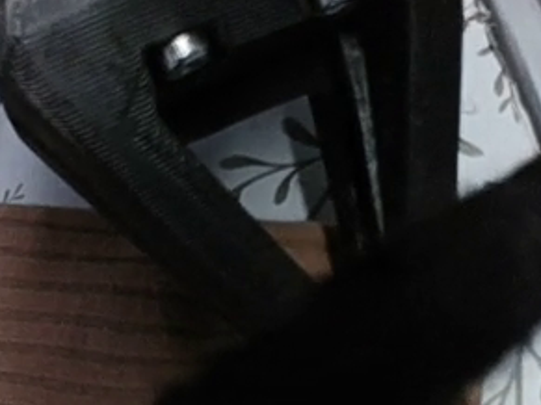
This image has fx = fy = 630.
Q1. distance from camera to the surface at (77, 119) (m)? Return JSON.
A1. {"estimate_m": 0.065}

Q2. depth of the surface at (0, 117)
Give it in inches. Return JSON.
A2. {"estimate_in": 6.2}

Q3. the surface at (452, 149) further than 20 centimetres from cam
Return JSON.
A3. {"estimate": false}

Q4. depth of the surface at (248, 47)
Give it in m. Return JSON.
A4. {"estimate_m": 0.073}

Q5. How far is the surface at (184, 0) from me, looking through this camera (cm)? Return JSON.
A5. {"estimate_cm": 6.6}

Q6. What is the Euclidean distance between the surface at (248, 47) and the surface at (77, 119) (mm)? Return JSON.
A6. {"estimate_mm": 22}

